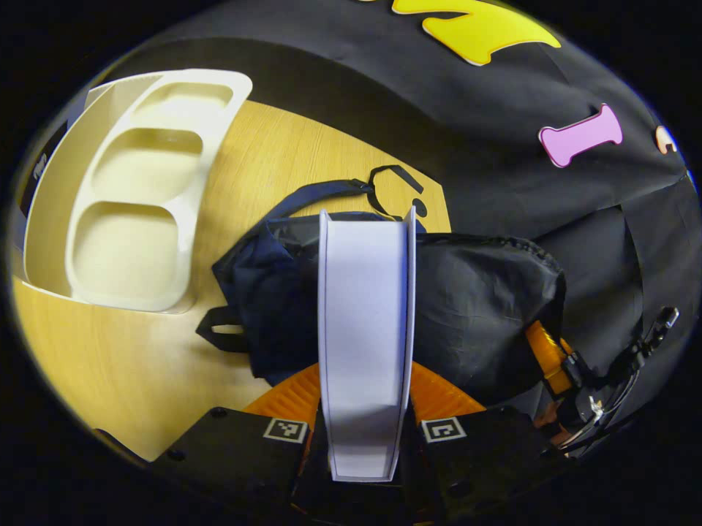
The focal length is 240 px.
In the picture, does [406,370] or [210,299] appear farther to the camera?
[210,299]

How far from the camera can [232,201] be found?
289mm

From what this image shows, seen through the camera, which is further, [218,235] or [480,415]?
[218,235]

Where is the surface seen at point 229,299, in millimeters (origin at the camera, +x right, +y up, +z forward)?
(-152, -51, 258)

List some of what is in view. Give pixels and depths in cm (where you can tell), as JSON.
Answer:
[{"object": "white bookshelf", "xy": [137, 197]}, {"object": "dark schoolbag", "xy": [481, 307]}, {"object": "book", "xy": [364, 329], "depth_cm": 9.9}, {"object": "wooden table", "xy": [115, 365]}]

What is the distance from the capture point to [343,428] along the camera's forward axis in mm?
90

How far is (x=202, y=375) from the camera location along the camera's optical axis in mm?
227

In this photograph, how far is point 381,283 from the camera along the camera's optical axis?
0.334 feet

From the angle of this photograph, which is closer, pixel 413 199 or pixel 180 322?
pixel 180 322

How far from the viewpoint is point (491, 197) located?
604 mm

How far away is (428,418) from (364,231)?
98 mm

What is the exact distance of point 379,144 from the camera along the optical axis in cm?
47.2

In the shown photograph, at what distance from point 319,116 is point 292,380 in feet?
1.61

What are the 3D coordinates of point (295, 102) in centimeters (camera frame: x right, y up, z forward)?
(-11.1, 34.8, 33.3)

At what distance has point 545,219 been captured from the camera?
52.6cm

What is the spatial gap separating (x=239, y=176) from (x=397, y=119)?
321 millimetres

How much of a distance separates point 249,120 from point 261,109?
1.92 inches

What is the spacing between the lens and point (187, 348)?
0.739ft
